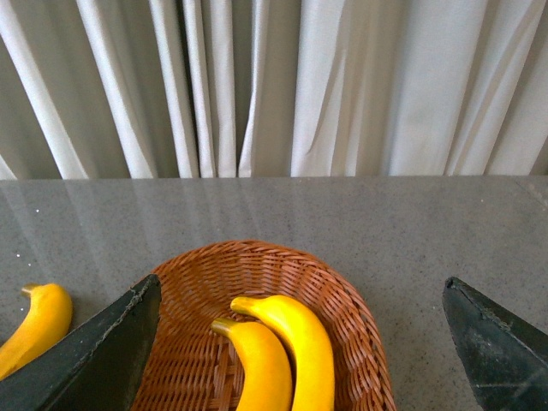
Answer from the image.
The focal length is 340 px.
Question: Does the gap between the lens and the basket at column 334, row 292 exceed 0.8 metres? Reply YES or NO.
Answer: NO

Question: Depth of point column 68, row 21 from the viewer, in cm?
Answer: 53 centimetres

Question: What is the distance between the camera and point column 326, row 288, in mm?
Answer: 335 millimetres

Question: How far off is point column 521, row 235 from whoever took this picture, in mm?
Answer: 492 millimetres

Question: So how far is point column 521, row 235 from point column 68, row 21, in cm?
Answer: 76 centimetres

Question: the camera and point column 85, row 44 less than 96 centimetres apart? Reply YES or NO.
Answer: YES

